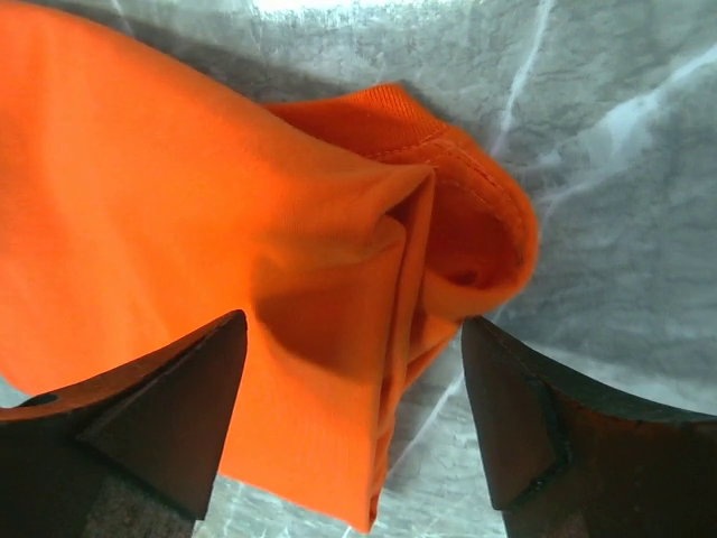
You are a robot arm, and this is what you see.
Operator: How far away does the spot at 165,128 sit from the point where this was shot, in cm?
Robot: Close to 13.0 centimetres.
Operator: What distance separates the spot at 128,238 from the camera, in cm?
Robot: It's 16.1 centimetres away.
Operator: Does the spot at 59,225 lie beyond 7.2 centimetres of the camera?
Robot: yep
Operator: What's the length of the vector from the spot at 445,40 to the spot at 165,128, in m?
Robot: Somewhere around 0.084 metres.
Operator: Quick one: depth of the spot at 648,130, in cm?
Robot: Its depth is about 10.2 centimetres.
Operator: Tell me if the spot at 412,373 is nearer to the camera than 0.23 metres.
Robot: yep
